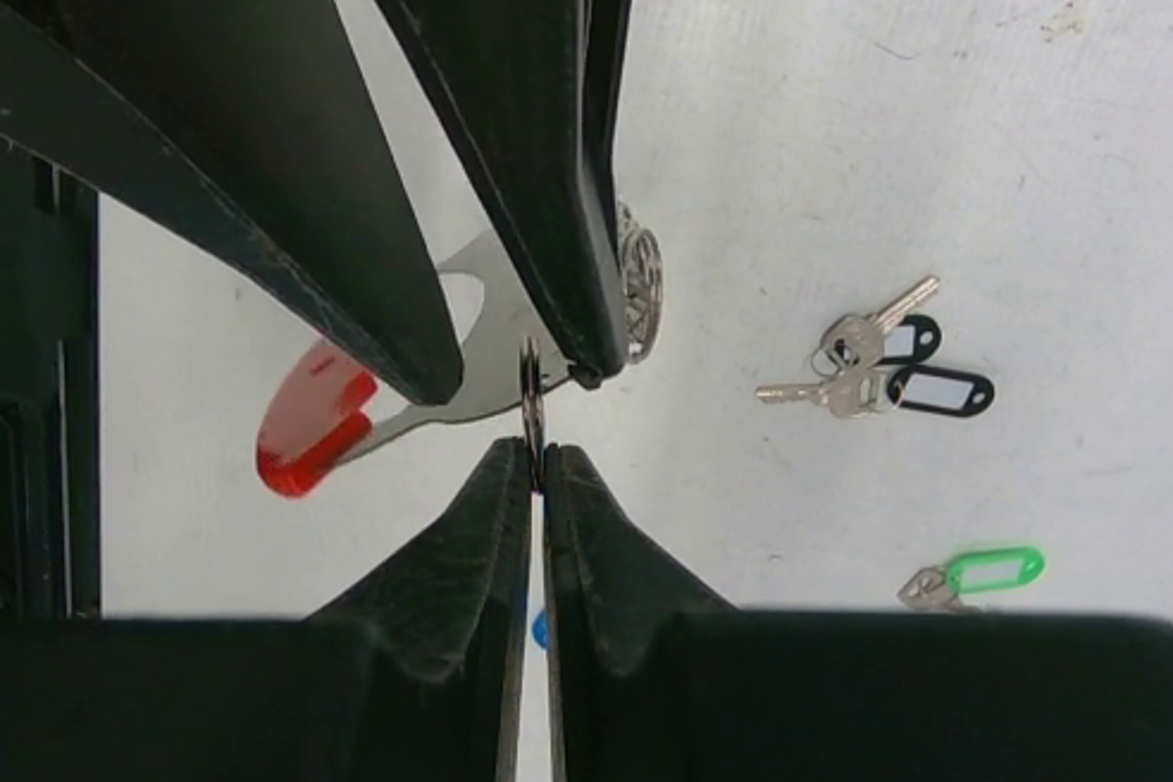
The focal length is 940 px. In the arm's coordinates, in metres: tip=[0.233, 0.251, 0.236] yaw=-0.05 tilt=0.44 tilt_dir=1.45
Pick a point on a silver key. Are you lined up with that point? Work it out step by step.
Silver key: at (854, 344)
Going straight down, the gripper lands at: (526, 138)
Gap right in the image ≈ 0.138 m
Gap up in the image ≈ -0.086 m
Image right, in the arm's axes = (cos(yaw), sin(yaw)) = (cos(-0.05), sin(-0.05)) = (0.999, -0.050)
Image up, in the arm's axes = (-sin(yaw), cos(yaw)) = (0.050, 0.999)
Move = gap right × image right + gap up × image up = 0.138 × (0.999, -0.050) + (-0.086) × (0.050, 0.999) = (0.134, -0.093) m
New position = tip + move = (0.233, 0.251) + (0.134, -0.093) = (0.367, 0.158) m
Length of the move = √(0.134² + (-0.093)²) = 0.163 m
Lined up (within 0.02 m)? 0.163 ≥ 0.02, so no
